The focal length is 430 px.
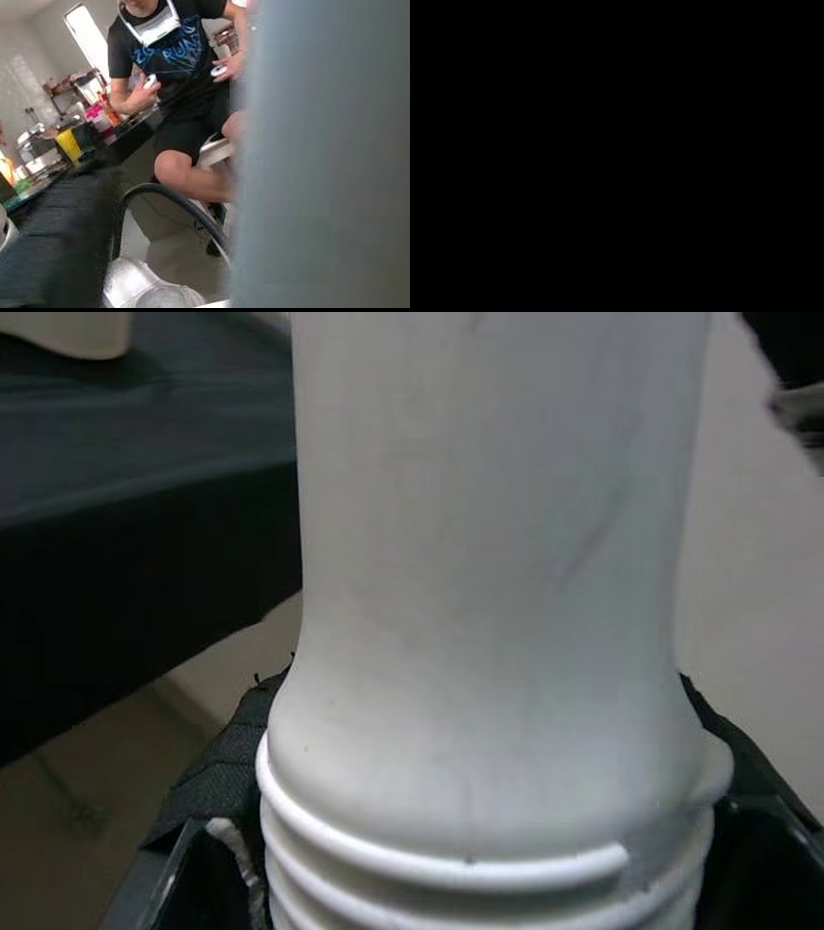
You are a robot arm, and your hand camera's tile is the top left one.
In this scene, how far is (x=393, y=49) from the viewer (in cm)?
4.6

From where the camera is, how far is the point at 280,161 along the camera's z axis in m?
0.064

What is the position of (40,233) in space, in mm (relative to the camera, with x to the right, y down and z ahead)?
(-28, 13, 72)

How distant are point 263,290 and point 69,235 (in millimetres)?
33

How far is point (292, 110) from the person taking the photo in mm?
58

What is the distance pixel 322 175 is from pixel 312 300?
0.067 feet

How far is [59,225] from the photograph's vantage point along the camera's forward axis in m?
0.073

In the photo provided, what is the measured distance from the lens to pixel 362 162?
0.200 ft

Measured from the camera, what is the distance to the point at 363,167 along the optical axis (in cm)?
6.1

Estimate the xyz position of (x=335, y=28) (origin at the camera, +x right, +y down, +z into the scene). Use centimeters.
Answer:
(1.5, -1.4, 4.8)

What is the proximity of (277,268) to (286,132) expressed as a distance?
2.1 cm

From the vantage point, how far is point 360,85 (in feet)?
0.168

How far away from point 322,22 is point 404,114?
1.4cm

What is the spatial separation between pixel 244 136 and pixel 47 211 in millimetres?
43

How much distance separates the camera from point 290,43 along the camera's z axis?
0.165ft

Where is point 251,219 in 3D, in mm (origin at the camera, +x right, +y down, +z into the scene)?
(7, 9, 63)

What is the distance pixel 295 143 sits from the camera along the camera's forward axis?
0.064 metres
